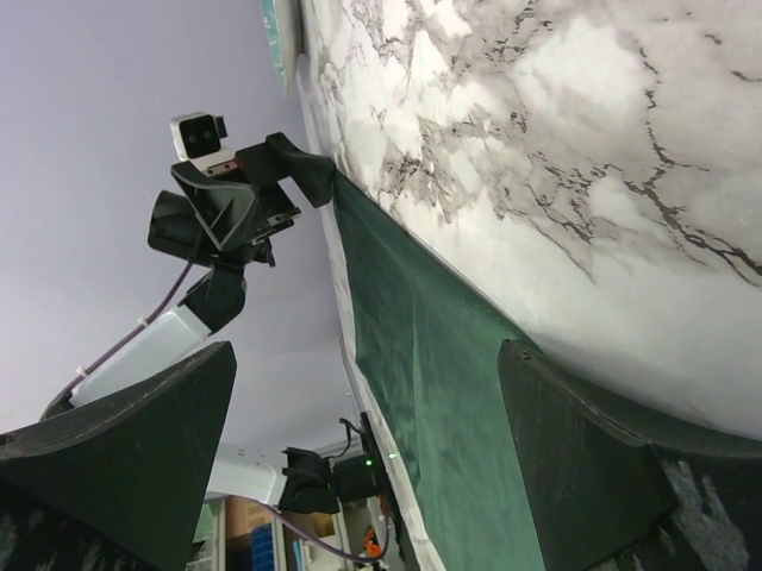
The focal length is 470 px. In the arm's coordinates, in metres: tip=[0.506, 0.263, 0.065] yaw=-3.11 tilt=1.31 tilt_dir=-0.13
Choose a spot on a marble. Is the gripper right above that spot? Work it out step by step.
Marble: at (564, 145)
Going straight down, the gripper lands at: (498, 320)
Gap right in the image ≈ 0.012 m
Gap up in the image ≈ 0.068 m
Image right, in the arm's axes = (cos(yaw), sin(yaw)) = (cos(-3.11), sin(-3.11)) = (-1.000, -0.032)
Image up, in the arm's axes = (-sin(yaw), cos(yaw)) = (0.032, -1.000)
Move = gap right × image right + gap up × image up = 0.012 × (-1.000, -0.032) + 0.068 × (0.032, -1.000) = (-0.010, -0.068) m
Target = tip + move = (0.506, 0.263) + (-0.010, -0.068) = (0.496, 0.195) m
Distance to move = √((-0.010)² + (-0.068)²) = 0.069 m
Lined up (within 0.02 m)? 0.069 ≥ 0.02, so no
